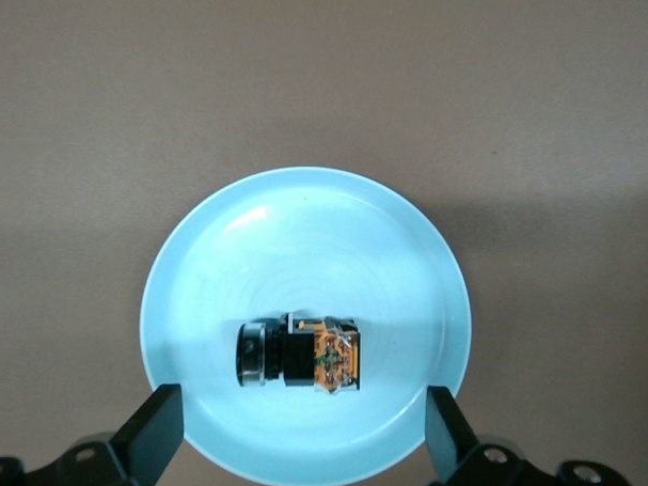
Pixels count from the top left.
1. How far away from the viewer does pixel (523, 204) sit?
Roughly 24.7 centimetres.
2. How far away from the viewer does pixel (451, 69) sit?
Roughly 24.0 centimetres.
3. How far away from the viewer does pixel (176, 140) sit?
Roughly 24.2 centimetres.
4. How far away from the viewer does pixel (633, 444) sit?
Roughly 26.1 centimetres.
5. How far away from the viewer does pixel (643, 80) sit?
Roughly 24.2 centimetres.
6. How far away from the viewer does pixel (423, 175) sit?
Roughly 24.5 centimetres.
